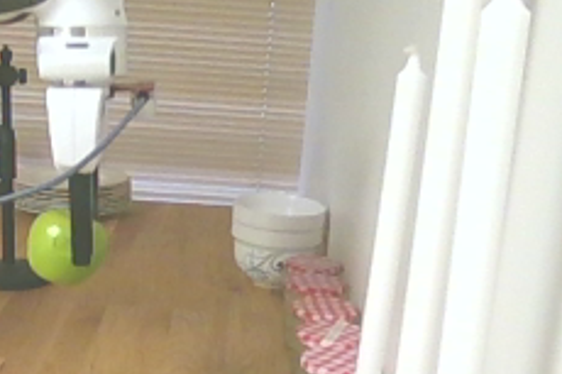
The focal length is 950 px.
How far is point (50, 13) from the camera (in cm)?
86.4
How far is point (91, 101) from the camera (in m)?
0.828
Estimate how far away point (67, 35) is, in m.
0.862
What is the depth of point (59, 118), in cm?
83.0
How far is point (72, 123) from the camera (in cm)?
83.0
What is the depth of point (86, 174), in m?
0.886
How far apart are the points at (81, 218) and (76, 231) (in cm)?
1.4
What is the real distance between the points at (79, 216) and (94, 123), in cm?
10.9
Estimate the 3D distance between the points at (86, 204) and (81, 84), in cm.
11.7
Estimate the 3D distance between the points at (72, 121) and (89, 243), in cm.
13.6
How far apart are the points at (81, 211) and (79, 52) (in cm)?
14.9
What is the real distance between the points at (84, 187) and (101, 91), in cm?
9.8
